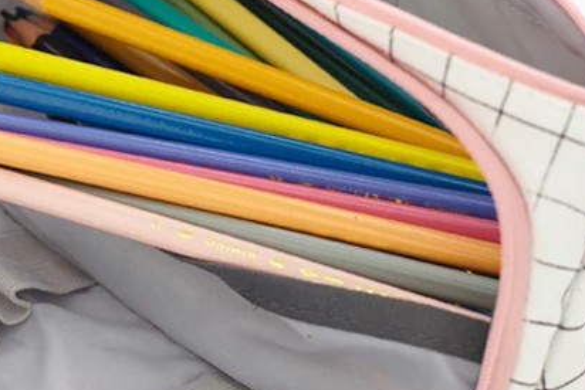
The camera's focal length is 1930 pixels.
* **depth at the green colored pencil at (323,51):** 487 mm
